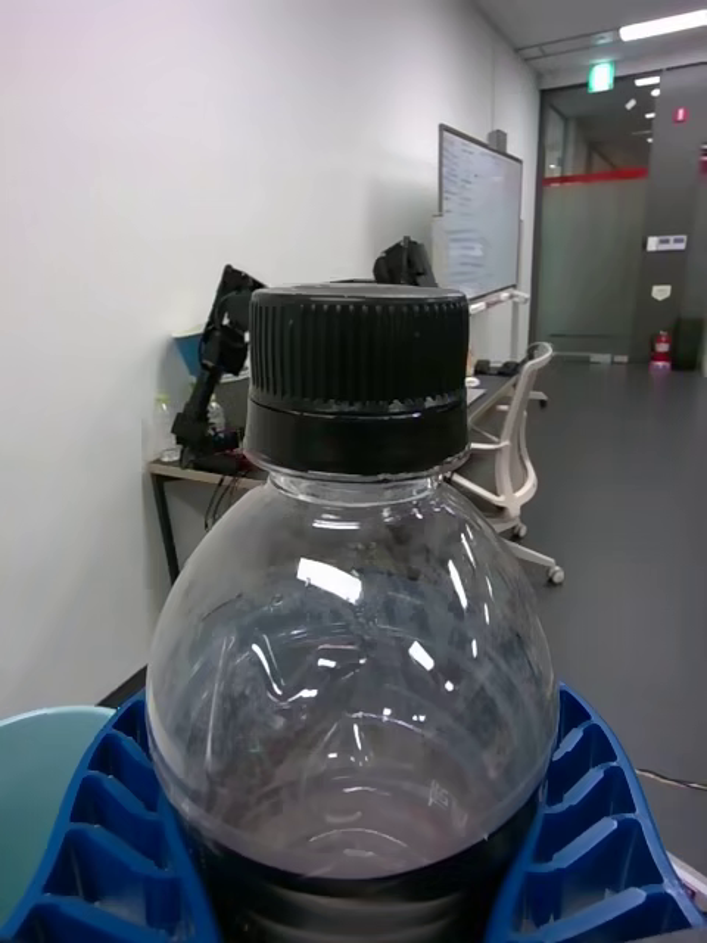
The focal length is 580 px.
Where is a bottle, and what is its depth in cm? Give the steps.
Location: (162, 450)
Endpoints: (166, 395), (166, 461)
Size in the image = 461 - 395 = 66 px
Real size ~ 21.2 cm
Distance = focal length * real size / size in the image = 580 * 21.2 / 66 = 186.3 cm
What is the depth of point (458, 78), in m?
3.70
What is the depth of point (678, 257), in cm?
548.2
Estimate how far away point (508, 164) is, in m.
3.82
